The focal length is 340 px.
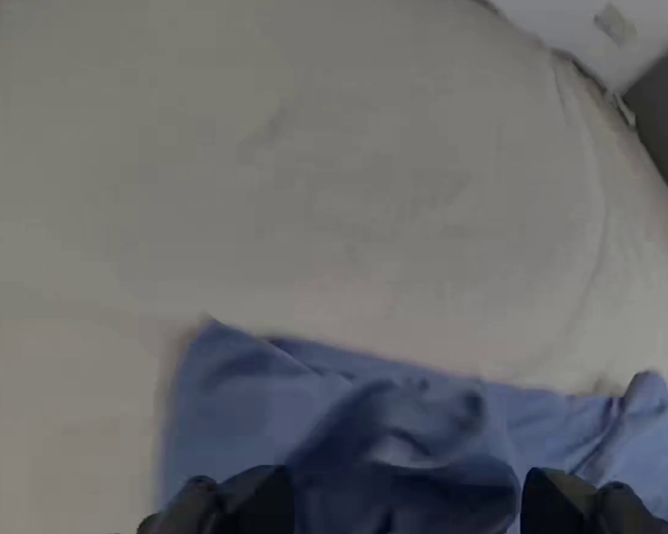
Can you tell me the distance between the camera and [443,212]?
270 mm

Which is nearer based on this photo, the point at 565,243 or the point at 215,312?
the point at 215,312

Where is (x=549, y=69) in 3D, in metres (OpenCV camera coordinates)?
(0.533, -0.563, 0.713)

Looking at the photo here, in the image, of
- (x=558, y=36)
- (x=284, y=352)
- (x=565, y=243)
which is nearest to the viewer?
(x=284, y=352)

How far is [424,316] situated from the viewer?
21.6cm

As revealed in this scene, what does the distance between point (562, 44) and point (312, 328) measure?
1.422 m

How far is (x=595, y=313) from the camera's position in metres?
0.284

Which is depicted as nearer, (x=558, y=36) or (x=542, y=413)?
(x=542, y=413)

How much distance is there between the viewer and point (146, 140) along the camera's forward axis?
217mm

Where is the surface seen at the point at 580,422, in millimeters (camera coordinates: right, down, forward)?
(186, 116, 196)

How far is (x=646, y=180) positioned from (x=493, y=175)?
0.754 m

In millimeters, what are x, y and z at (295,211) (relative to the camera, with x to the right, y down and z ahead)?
(-26, -36, 225)

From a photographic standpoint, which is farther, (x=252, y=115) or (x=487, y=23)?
(x=487, y=23)

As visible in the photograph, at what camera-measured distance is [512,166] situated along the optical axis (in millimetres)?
349

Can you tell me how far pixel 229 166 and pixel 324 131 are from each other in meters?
0.085

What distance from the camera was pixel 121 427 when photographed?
0.451 ft

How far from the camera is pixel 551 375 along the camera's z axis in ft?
0.739

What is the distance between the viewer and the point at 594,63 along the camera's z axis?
0.935 meters

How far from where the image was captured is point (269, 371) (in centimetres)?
16.8

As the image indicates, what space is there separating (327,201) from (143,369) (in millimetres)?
154

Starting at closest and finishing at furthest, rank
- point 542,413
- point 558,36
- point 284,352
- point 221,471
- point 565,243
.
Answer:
point 221,471
point 284,352
point 542,413
point 565,243
point 558,36

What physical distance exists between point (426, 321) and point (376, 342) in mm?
40

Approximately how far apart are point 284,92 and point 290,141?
0.063m
